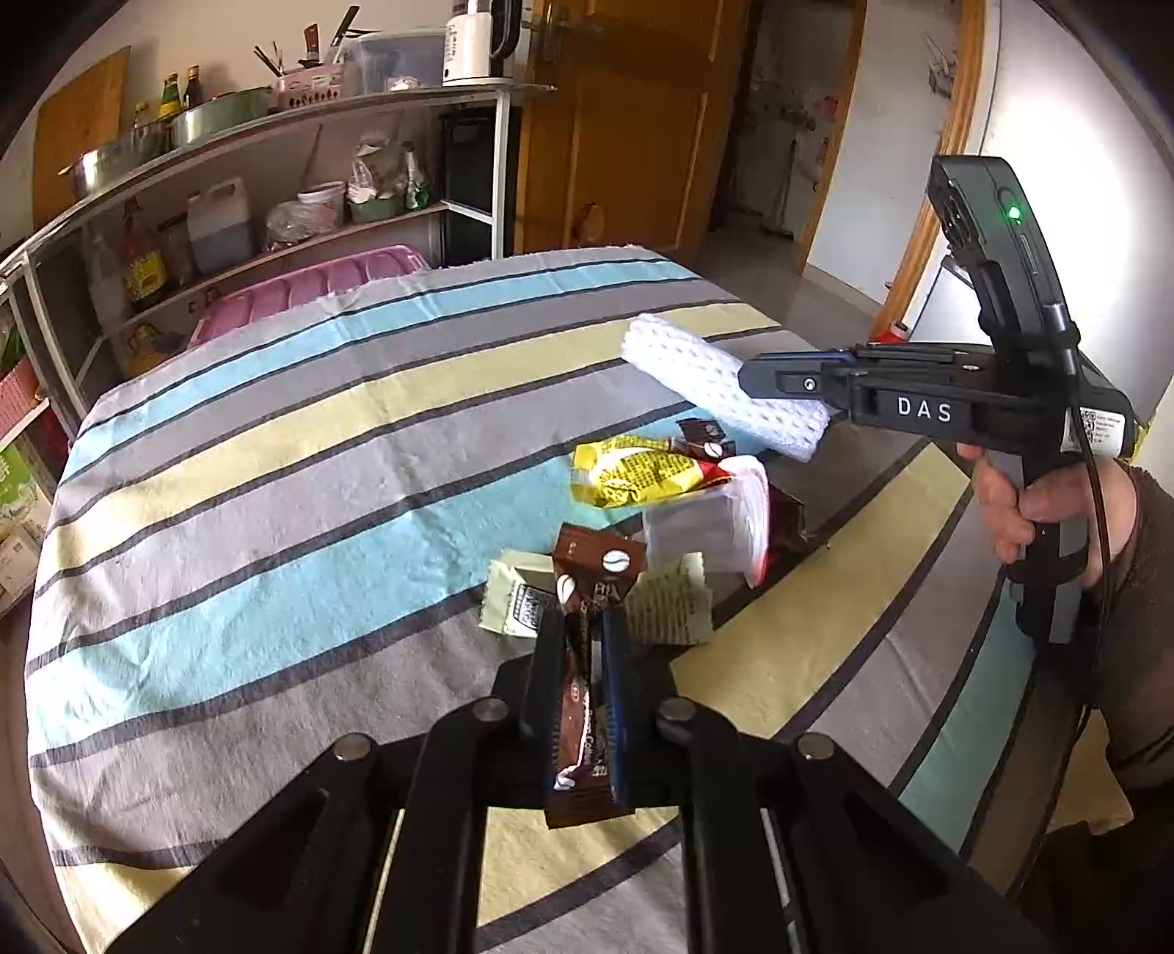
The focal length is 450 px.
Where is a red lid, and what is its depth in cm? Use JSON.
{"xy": [752, 520], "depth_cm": 14.5}
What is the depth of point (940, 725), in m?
0.13
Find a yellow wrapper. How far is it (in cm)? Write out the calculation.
Pixel: (639, 478)
Edge pixels: (570, 480), (696, 459)
Size in the image = sqrt((696 - 570)^2 + (480 - 459)^2) = 128 px
Actual size: about 5.3 cm
Distance = focal length * actual size / size in the image = 450 * 5.3 / 128 = 18.6 cm
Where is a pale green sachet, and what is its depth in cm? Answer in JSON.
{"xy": [514, 602], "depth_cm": 13.8}
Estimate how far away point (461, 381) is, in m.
0.24
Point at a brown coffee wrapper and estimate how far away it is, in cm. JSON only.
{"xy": [599, 566], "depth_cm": 12.5}
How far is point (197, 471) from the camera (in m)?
0.17
